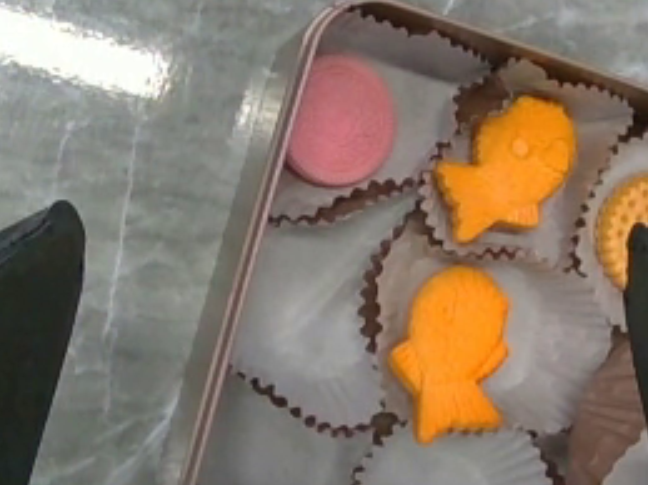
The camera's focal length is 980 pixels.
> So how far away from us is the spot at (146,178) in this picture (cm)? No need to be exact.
Roughly 33 centimeters.
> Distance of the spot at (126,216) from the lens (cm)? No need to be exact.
Roughly 33 centimeters.
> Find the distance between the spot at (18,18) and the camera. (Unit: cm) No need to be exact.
Roughly 32 centimeters.
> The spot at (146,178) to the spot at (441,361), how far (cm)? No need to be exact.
Roughly 11 centimeters.
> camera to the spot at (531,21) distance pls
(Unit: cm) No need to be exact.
Roughly 36 centimeters.
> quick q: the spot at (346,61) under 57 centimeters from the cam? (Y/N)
Y.
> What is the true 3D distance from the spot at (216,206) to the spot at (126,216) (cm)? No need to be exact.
Roughly 3 centimeters.
